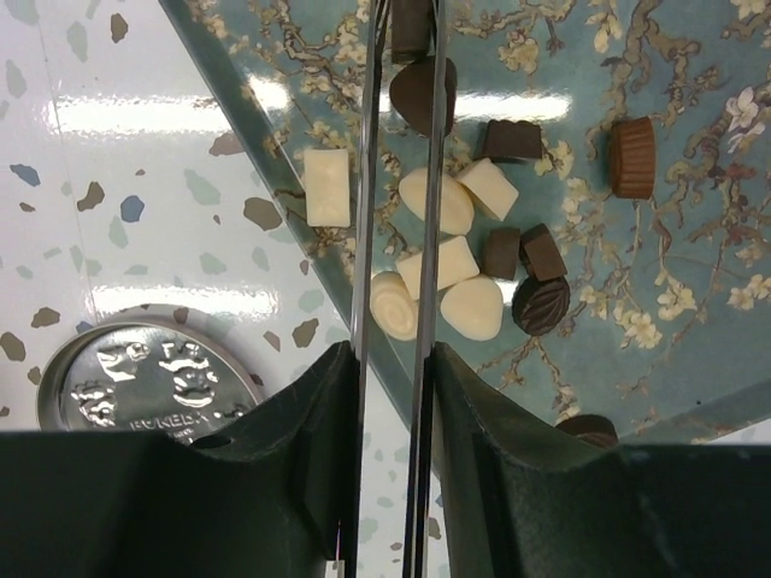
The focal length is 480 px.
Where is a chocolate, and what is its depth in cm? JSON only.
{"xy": [542, 301], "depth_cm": 23.7}
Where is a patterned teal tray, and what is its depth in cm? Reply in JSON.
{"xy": [657, 349], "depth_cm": 26.1}
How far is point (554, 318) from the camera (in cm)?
24.0
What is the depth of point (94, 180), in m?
0.247
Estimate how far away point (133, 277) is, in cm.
26.3
